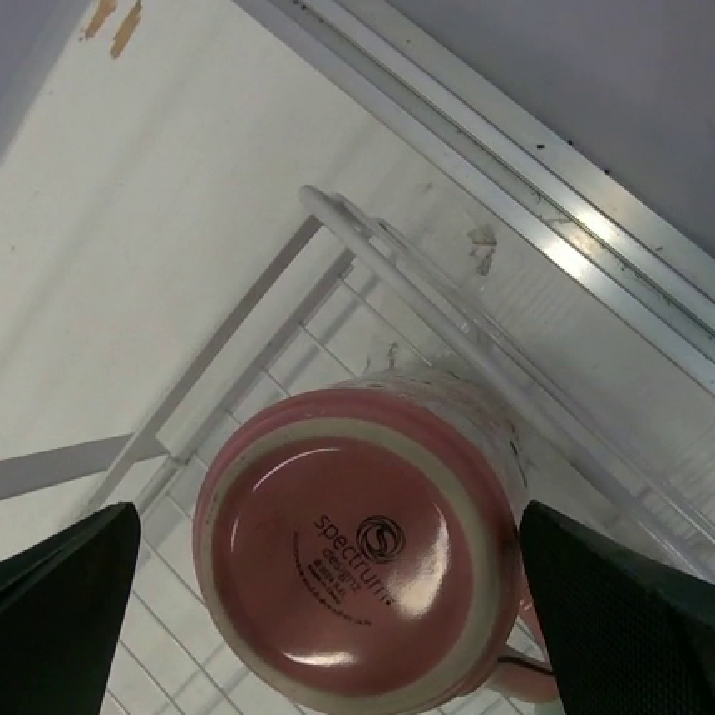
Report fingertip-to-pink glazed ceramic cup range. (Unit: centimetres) 2.7 cm
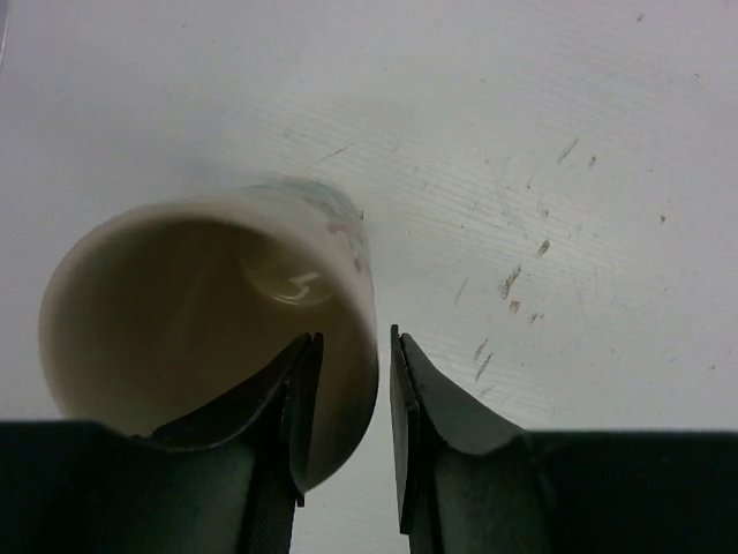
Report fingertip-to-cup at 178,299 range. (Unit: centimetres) 7.3 cm
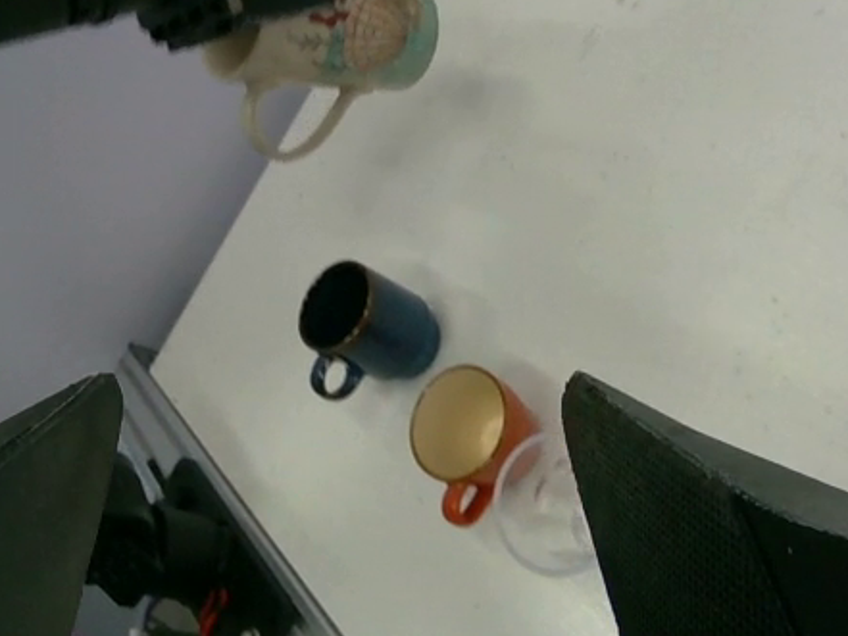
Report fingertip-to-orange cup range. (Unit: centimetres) 27.0 cm
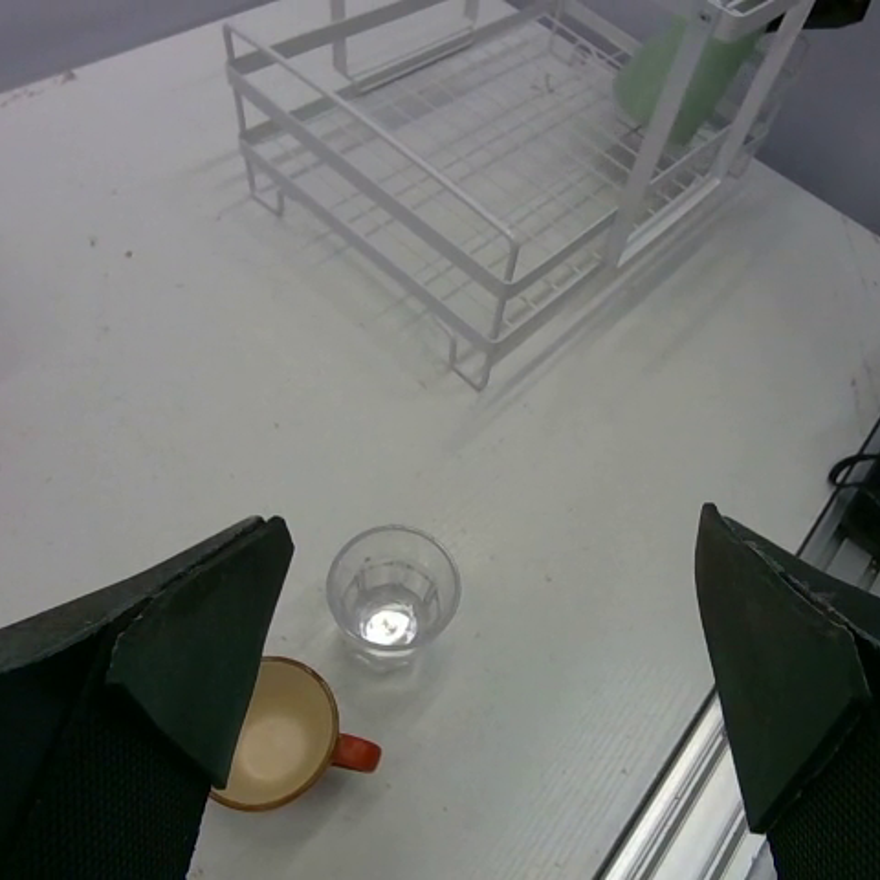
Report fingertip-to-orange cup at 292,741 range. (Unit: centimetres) 22.2 cm
